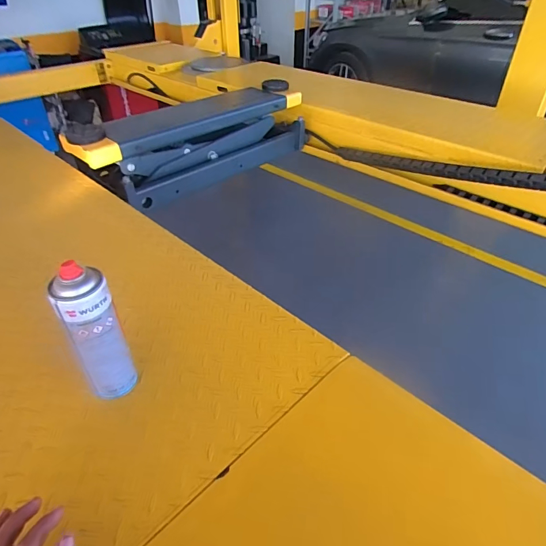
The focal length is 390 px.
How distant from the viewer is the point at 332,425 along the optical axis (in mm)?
521

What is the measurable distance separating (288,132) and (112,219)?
972mm

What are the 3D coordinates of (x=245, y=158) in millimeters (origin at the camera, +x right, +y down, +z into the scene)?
(-112, -458, 1569)

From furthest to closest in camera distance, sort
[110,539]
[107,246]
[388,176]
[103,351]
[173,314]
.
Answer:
1. [388,176]
2. [107,246]
3. [173,314]
4. [103,351]
5. [110,539]

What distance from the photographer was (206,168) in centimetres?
144.9

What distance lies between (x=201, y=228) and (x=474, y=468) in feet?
7.920

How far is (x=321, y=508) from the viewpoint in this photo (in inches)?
18.15

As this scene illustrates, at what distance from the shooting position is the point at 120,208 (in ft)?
3.198

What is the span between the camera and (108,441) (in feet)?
1.705

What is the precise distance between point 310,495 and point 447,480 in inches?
6.31

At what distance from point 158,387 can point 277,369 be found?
180mm

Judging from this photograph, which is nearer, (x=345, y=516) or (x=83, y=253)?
(x=345, y=516)

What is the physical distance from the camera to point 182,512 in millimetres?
448

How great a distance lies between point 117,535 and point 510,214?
1303 millimetres

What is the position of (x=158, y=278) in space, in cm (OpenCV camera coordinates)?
(-22.8, 1.1, 77.8)

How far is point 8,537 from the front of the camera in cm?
37.8

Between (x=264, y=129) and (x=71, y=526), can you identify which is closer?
(x=71, y=526)

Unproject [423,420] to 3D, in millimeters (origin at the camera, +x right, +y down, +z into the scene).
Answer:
(198, 194, 514)

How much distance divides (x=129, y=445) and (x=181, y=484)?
94 mm

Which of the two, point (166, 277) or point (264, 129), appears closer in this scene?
point (166, 277)

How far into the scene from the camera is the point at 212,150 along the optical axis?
4.753 ft

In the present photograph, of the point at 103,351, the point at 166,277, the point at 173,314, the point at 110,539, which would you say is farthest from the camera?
the point at 166,277

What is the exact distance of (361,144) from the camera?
5.009 ft
